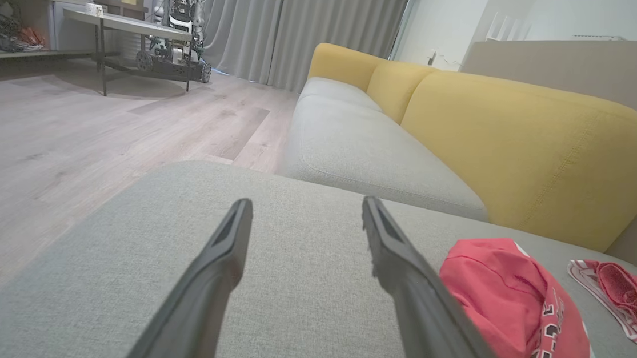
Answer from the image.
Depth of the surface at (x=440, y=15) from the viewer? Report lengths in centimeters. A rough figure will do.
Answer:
about 229 cm
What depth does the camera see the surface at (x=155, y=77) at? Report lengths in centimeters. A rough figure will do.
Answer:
about 221 cm
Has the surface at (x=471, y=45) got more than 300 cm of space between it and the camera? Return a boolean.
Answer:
false
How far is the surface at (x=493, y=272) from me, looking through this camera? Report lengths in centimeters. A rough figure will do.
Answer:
about 25 cm
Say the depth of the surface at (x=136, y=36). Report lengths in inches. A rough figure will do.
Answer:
about 106 in
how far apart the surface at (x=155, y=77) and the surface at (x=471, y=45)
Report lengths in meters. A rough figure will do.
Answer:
about 2.33 m
